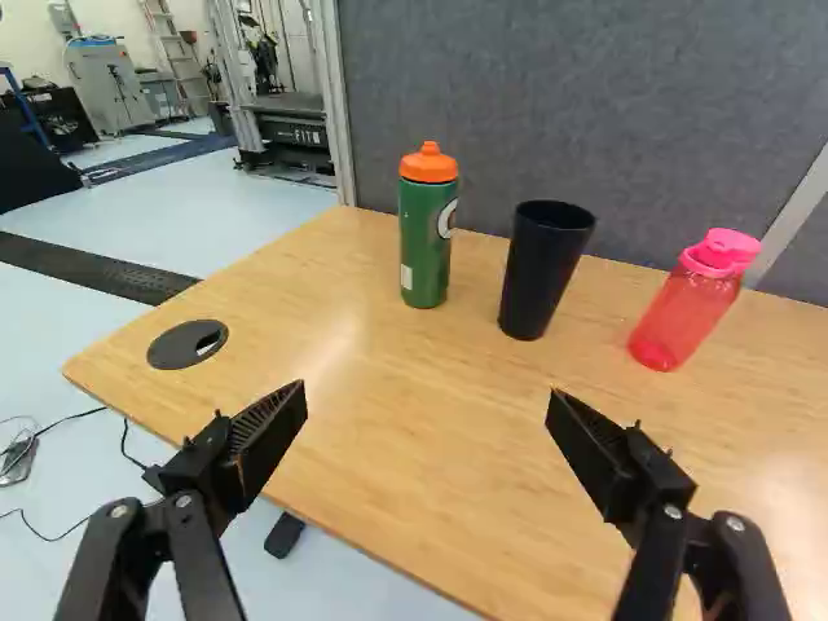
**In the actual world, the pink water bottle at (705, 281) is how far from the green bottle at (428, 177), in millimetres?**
313 millimeters

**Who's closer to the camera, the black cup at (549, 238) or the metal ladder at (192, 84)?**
The black cup

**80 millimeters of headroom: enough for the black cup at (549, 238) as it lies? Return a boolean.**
False

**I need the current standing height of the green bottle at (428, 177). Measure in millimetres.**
207 millimeters

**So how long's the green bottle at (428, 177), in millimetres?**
219 millimeters

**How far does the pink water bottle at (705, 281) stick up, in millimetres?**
172 millimeters

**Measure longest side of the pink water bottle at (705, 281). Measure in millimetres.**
178 millimeters

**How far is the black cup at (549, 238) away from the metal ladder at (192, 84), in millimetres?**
7894 millimeters

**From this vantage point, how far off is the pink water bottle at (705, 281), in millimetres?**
312 millimeters

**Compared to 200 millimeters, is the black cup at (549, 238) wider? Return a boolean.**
False

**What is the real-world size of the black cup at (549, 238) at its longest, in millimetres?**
178 millimeters

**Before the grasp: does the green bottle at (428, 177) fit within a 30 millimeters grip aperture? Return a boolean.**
False

